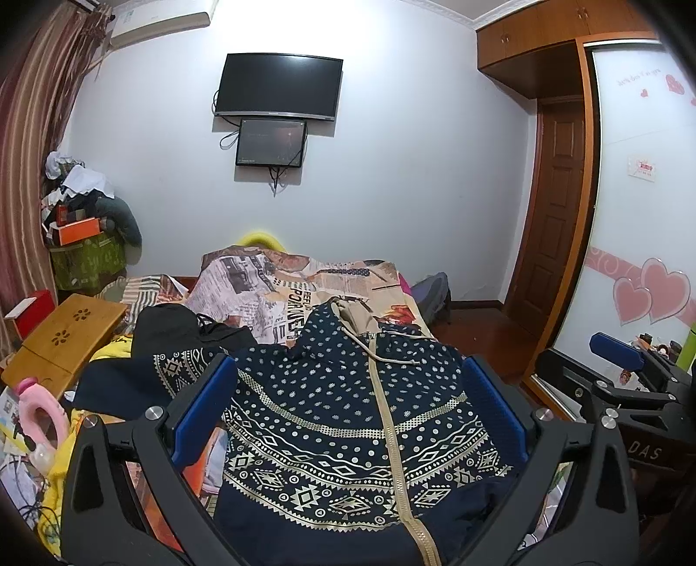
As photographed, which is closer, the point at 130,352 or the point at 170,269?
the point at 130,352

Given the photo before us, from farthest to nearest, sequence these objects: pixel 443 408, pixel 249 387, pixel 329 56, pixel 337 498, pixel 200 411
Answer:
pixel 329 56 → pixel 249 387 → pixel 443 408 → pixel 337 498 → pixel 200 411

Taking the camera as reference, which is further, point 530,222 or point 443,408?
point 530,222

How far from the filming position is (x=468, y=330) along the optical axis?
1.826 m

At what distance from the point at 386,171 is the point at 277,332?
1.376 m

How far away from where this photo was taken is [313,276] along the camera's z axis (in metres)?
0.935

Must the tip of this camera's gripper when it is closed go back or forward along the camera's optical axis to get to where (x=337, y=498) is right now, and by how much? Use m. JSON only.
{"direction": "forward", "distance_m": 0.095}

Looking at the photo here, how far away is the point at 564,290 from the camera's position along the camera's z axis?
3.228 feet

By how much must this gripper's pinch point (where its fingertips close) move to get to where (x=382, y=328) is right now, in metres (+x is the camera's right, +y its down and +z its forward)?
(0.073, 0.070, 0.460)

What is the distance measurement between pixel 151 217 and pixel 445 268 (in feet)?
7.086

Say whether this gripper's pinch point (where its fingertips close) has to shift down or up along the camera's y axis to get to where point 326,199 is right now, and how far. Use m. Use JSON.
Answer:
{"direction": "up", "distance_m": 0.545}

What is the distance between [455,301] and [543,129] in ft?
5.755

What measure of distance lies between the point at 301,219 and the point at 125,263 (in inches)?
51.73

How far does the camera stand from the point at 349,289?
915 mm

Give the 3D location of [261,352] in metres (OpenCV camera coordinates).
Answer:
(-0.168, 0.135, 0.472)

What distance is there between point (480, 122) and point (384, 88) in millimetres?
804

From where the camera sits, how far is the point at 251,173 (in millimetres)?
1435

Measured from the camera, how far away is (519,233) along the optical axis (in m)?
1.990

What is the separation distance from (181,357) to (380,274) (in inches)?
30.59

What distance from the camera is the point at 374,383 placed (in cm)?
42.4

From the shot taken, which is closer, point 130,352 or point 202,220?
point 130,352

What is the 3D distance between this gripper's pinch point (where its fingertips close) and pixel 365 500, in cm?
21.9

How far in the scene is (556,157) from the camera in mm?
1481

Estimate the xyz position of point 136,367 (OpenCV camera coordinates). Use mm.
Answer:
(-391, 158, 355)

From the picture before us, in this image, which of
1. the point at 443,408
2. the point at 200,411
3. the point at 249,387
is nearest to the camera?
the point at 200,411

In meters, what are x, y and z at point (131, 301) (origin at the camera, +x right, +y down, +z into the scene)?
(-0.905, 0.085, 0.828)

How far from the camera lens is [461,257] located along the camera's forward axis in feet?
6.522
